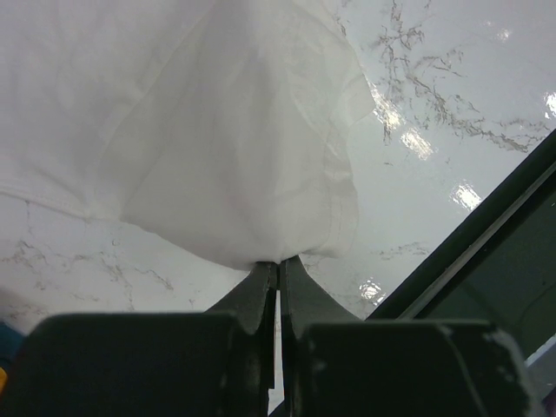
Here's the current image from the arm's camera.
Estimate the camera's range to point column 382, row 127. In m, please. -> The camera is 0.227 m from point column 382, row 127.
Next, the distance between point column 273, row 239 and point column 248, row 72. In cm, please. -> Roughly 9.3 cm in a straight line.
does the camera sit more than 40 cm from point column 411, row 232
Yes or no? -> no
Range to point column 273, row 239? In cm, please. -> Roughly 14.7 cm from the viewpoint.
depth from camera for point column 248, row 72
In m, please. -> Around 0.180 m.
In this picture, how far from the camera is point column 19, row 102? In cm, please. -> 19.1 cm.
